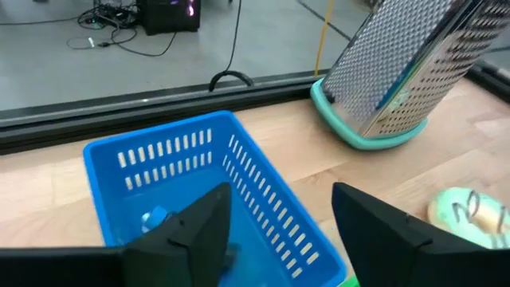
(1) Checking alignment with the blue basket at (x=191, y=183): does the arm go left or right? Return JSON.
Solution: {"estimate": "left"}
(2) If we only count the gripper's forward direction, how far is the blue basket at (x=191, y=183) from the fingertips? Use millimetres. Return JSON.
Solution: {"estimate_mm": 110}
